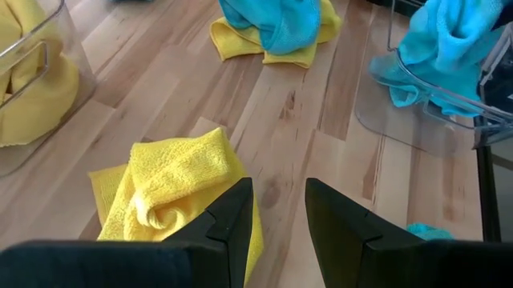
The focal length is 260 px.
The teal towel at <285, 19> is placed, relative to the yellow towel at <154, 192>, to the right in this shot.
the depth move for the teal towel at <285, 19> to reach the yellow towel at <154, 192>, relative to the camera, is closer
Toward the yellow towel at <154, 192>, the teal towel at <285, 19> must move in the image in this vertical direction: down.
